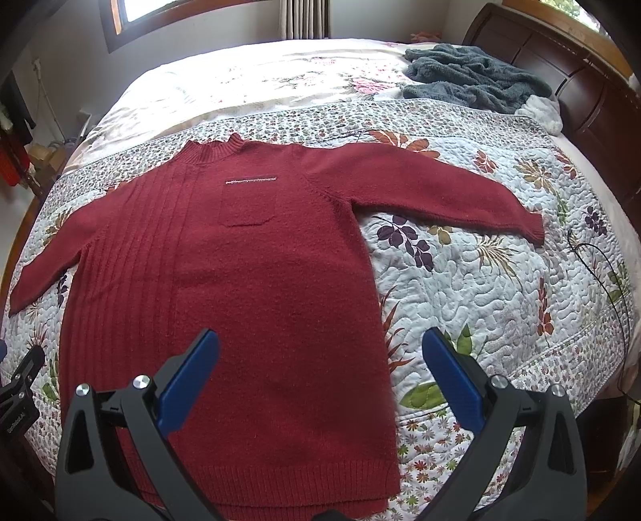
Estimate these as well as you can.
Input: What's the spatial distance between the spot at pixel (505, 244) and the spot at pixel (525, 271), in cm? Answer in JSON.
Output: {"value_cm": 5.5}
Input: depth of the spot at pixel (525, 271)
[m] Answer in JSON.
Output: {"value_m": 0.281}
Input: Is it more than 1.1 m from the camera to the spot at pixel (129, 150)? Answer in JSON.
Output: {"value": false}
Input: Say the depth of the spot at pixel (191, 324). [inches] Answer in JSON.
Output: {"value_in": 9.9}
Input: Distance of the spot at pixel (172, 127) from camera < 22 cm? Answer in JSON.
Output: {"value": false}
